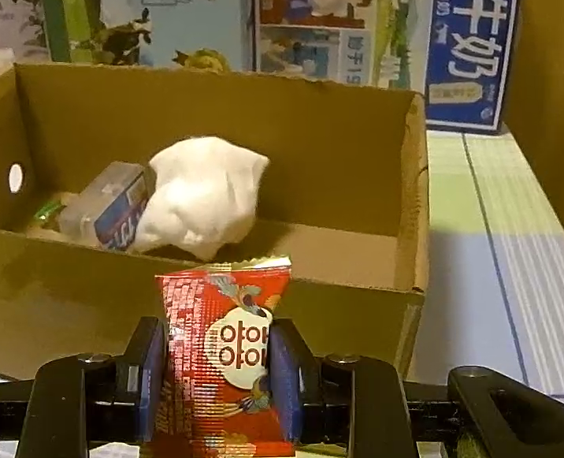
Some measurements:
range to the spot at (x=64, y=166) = 19.8 in
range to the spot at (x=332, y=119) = 16.9 in
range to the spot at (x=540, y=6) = 25.5 in
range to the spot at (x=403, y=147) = 16.2 in
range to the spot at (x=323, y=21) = 23.1 in
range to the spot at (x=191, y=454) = 5.1 in
